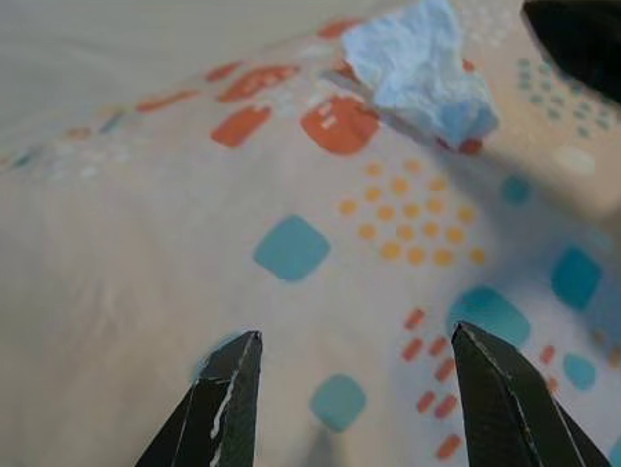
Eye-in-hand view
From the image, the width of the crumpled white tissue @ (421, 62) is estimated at 4 centimetres.
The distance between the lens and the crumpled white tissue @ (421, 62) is 24 centimetres.
